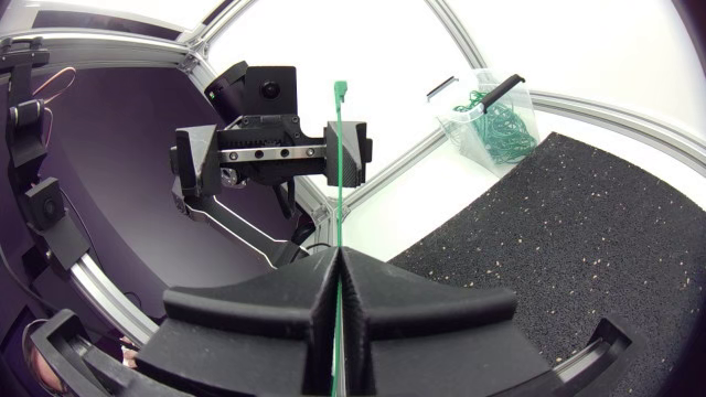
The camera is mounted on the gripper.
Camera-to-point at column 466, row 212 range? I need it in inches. Maybe 17.6 inches.
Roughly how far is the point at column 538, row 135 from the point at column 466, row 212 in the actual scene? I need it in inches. About 9.5 inches apart.
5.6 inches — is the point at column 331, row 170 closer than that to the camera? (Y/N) N
